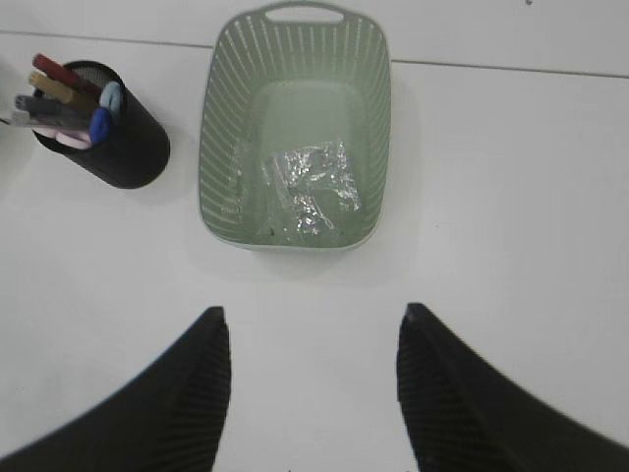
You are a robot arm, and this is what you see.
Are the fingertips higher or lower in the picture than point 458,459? higher
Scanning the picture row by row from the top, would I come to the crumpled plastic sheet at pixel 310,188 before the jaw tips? yes
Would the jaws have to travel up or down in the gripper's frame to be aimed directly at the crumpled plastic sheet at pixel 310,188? down
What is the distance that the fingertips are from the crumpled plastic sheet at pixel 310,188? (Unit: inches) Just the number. 13.7
